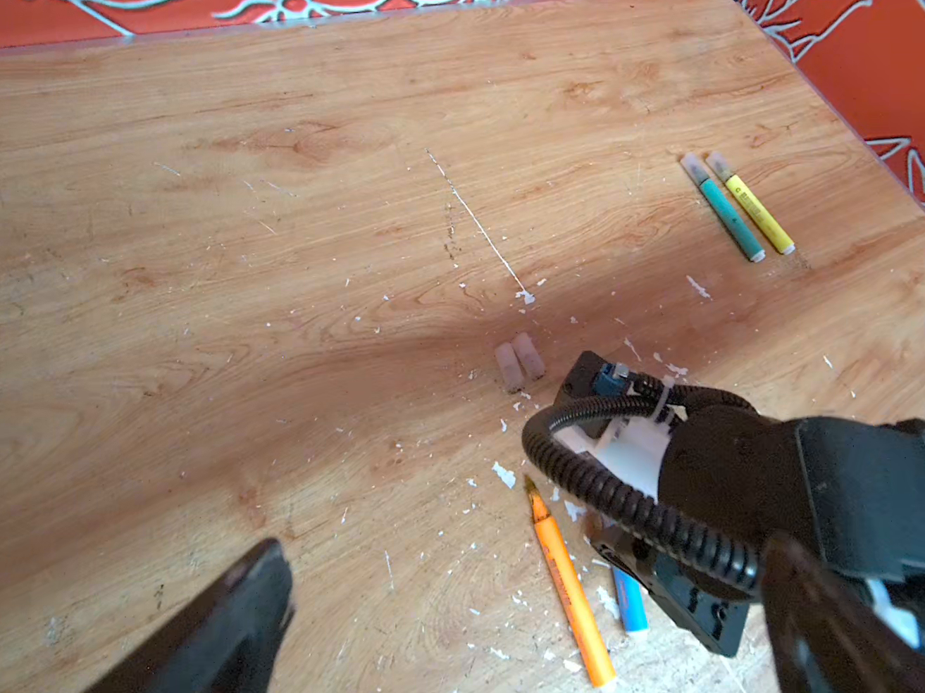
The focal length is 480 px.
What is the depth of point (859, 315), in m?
0.49
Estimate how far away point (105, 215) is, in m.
0.37
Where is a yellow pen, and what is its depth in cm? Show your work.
Location: (720, 165)
Edges: (710, 154), (791, 252)
Apparent span = √((791 - 710)² + (252 - 154)²) = 127 px
True span ≈ 13.5 cm
Depth = focal length × true span / apparent span = 480 × 13.5 / 127 = 51.0 cm
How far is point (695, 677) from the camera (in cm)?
31.4
